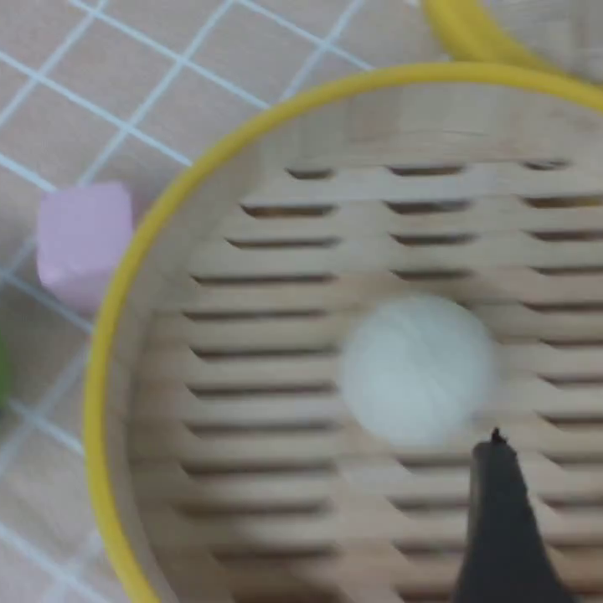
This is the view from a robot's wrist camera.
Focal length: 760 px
(1) Looking at the picture, what's the actual width of the bun? Answer in a sentence.
Solution: Side to side, the width of the bun is about 5.1 cm.
(2) Let me know the depth of the bun. Answer in a sentence.
Solution: Seen from the camera, the bun lies at a depth of 22.7 cm.
(3) Can you estimate how far the bun seen at (417, 369) is from the basket seen at (117, 335)? Tell me briefly.
Solution: The basket and the bun are 9.3 cm apart.
